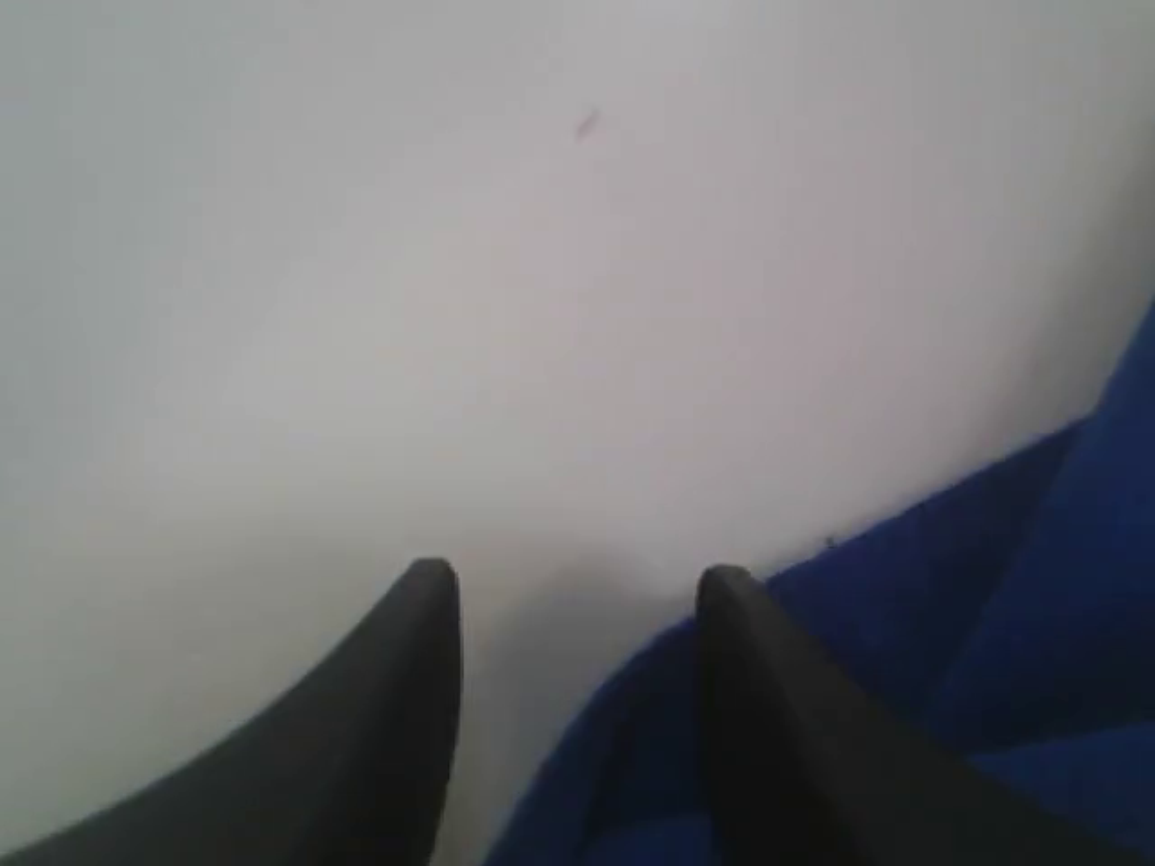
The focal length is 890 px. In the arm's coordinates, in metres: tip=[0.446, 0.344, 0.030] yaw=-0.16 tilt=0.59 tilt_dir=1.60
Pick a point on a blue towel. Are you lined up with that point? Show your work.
Blue towel: pixel (939, 670)
Going straight down, the gripper lands at: (581, 628)
Error right in the image ≈ 0.051 m
Error up in the image ≈ -0.005 m
Image right, in the arm's axes = (cos(yaw), sin(yaw)) = (cos(-0.16), sin(-0.16)) = (0.987, -0.159)
Image up, in the arm's axes = (-sin(yaw), cos(yaw)) = (0.159, 0.987)
Move = error right * image right + error up * image up = 0.051 * (0.987, -0.159) + (-0.005) * (0.159, 0.987) = (0.050, -0.013) m
Goal = tip + move = (0.446, 0.344) + (0.050, -0.013) = (0.496, 0.331) m
Distance to move = sqrt(0.050^2 + (-0.013)^2) = 0.052 m
Lined up (within 0.02 m)? 0.052 >= 0.02, so no
